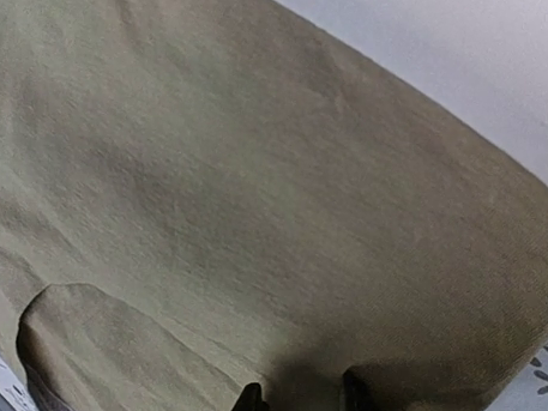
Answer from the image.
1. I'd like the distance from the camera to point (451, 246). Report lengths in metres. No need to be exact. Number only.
0.07
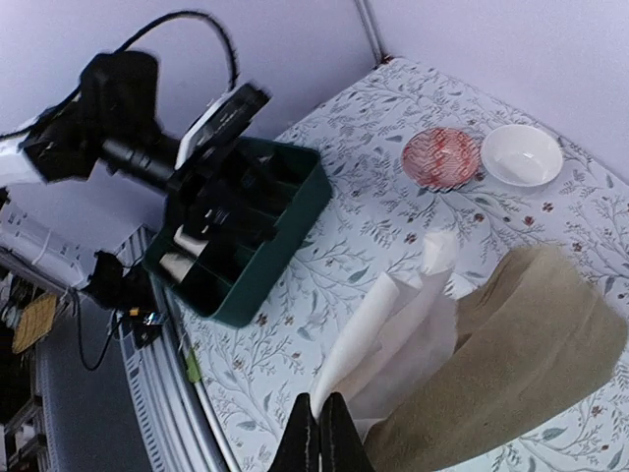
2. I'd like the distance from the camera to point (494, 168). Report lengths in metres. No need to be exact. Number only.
0.42
